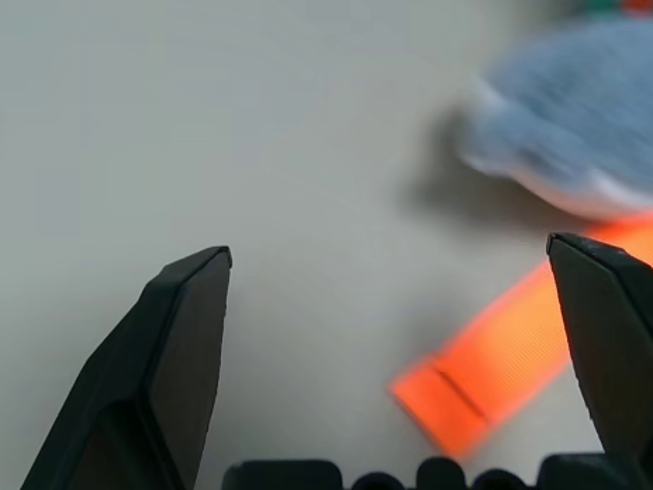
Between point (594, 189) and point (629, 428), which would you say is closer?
point (629, 428)

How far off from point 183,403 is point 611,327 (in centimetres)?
7.3

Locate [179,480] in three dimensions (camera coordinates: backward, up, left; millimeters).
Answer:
(-87, -37, 23)

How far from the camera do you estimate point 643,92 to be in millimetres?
162

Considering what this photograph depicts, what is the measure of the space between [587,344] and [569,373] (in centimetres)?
8.4

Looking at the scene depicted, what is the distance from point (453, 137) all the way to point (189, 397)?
16.3 centimetres

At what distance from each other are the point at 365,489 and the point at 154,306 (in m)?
0.05

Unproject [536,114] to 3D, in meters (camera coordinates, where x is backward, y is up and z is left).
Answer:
(-0.159, 0.038, -0.062)

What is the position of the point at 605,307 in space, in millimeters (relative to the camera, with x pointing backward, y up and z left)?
(-95, -11, -49)

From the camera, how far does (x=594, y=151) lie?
6.10 inches

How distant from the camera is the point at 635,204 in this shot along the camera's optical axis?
15.7 cm

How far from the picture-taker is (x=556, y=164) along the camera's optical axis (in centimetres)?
15.4

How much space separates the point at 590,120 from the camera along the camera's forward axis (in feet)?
0.52

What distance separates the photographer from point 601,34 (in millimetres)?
171

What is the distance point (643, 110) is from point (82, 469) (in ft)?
0.55

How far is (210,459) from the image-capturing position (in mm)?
145

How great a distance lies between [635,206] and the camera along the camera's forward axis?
0.517 feet

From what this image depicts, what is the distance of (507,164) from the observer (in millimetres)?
160

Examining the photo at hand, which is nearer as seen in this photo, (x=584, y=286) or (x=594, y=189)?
(x=584, y=286)
